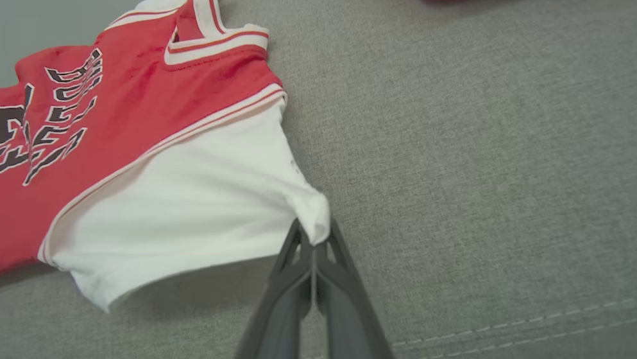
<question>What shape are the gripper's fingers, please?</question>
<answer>They are long and taper towards narrow tips.</answer>
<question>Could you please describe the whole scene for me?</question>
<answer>A red and white garment with dark, white-edged lettering lies on a grey fabric surface. A dark gripper reaches in from the bottom and its tips meet at the edge of the white part. A little of something dark red shows at the top edge of the view.</answer>
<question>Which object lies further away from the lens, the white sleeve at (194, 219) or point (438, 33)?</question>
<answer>point (438, 33)</answer>
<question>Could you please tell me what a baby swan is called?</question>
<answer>A baby swan is called a cygnet.</answer>
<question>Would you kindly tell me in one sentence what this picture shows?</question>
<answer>It shows a dark gripper at the edge of a red and white garment that is lying on grey fabric.</answer>
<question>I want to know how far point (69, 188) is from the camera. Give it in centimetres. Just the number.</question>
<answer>18.7</answer>
